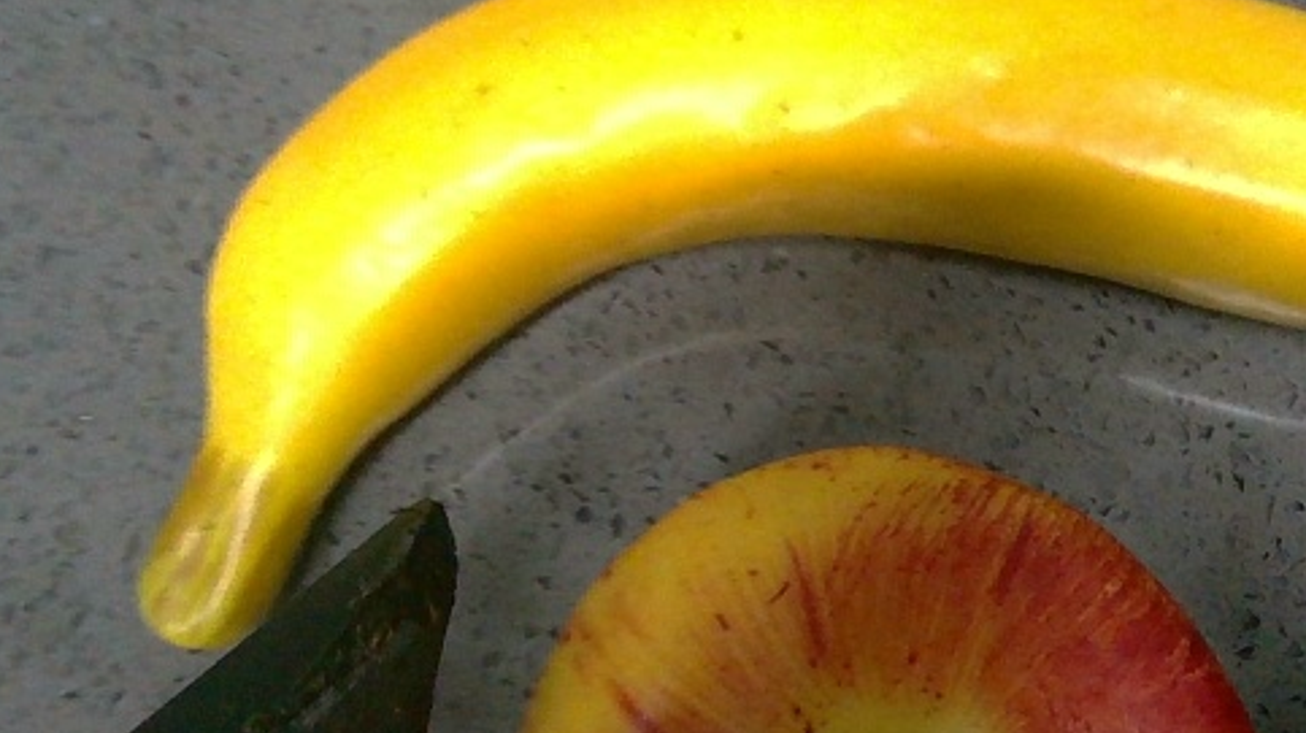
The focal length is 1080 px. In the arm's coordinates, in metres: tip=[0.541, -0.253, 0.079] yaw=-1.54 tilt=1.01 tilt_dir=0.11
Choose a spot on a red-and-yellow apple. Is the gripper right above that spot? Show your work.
Red-and-yellow apple: at (899, 723)
Spot straight below the gripper: (883, 518)
Offset right in the image ≈ 0.001 m
Offset up in the image ≈ -0.020 m
Image right, in the arm's axes = (cos(yaw), sin(yaw)) = (cos(-1.54), sin(-1.54)) = (0.031, -1.000)
Image up, in the arm's axes = (-sin(yaw), cos(yaw)) = (1.000, 0.031)
Move = offset right × image right + offset up × image up = 0.001 × (0.031, -1.000) + (-0.020) × (1.000, 0.031) = (-0.020, -0.002) m
New position = tip + move = (0.541, -0.253) + (-0.020, -0.002) = (0.521, -0.255) m
Length of the move = √((-0.020)² + (-0.002)²) = 0.02010 m
Lined up (within 0.02 m)? 0.02010 ≥ 0.02, so no
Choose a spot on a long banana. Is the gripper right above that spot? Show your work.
Long banana: at (872, 155)
Spot straight below the gripper: (883, 518)
Offset right in the image ≈ 0.000 m
Offset up in the image ≈ 0.050 m
Image right, in the arm's axes = (cos(yaw), sin(yaw)) = (cos(-1.54), sin(-1.54)) = (0.031, -1.000)
Image up, in the arm's axes = (-sin(yaw), cos(yaw)) = (1.000, 0.031)
Move = offset right × image right + offset up × image up = 0.000 × (0.031, -1.000) + 0.050 × (1.000, 0.031) = (0.050, 0.002) m
New position = tip + move = (0.541, -0.253) + (0.050, 0.002) = (0.591, -0.251) m
Length of the move = √(0.050² + 0.002²) = 0.050 m
Lined up (within 0.02 m)? 0.050 ≥ 0.02, so no
